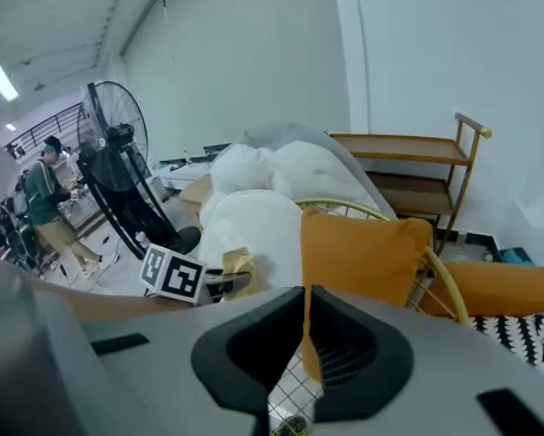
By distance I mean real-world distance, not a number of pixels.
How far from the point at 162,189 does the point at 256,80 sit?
2.24 meters

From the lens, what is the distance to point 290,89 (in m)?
1.02

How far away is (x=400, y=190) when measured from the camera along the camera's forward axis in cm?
70.4

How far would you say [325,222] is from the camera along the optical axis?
0.25m

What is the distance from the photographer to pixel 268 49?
0.91 metres

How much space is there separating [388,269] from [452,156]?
587 mm

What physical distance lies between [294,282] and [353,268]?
0.649ft

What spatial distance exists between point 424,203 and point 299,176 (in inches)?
23.63

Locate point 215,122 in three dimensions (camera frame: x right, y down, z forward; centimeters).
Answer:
(-58.9, -91.8, 162.5)

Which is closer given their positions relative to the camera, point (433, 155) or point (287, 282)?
point (287, 282)

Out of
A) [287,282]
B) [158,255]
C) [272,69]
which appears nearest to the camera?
[158,255]

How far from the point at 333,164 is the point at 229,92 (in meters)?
1.41

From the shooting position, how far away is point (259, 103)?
1231 mm

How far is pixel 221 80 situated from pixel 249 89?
1.085ft

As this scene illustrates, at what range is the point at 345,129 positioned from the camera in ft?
3.25

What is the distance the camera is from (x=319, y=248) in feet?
0.80

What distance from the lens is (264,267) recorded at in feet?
1.30

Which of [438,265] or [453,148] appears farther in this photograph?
[453,148]

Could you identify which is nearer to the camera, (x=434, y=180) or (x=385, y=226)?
(x=385, y=226)

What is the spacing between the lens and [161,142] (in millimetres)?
2541

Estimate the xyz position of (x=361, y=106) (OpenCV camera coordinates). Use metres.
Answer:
(0.428, -0.555, 0.709)

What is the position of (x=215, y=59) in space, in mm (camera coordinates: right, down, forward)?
(-545, -1287, 1179)

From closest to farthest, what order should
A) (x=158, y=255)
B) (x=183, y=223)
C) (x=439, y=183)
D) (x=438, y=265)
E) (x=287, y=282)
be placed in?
(x=438, y=265) < (x=158, y=255) < (x=287, y=282) < (x=439, y=183) < (x=183, y=223)
